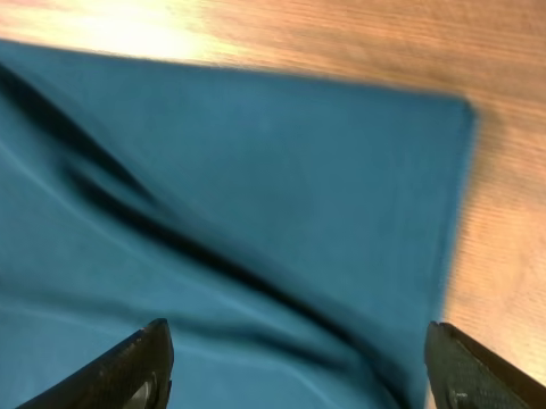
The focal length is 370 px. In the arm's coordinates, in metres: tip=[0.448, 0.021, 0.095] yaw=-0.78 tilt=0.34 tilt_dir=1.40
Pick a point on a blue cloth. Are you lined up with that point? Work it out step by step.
Blue cloth: at (225, 200)
Going straight down, the gripper lands at: (347, 241)
Offset right in the image: about -0.068 m
Offset up in the image: about 0.019 m
Image right, in the arm's axes = (cos(yaw), sin(yaw)) = (cos(-0.78), sin(-0.78)) = (0.711, -0.703)
Image up, in the arm's axes = (-sin(yaw), cos(yaw)) = (0.703, 0.711)
Move = offset right * image right + offset up * image up = -0.068 * (0.711, -0.703) + 0.019 * (0.703, 0.711) = (-0.035, 0.061) m
Goal = tip + move = (0.448, 0.021) + (-0.035, 0.061) = (0.413, 0.082) m
Distance to move = sqrt((-0.035)^2 + 0.061^2) = 0.070 m
Lined up (within 0.02 m)? 0.070 >= 0.02, so no
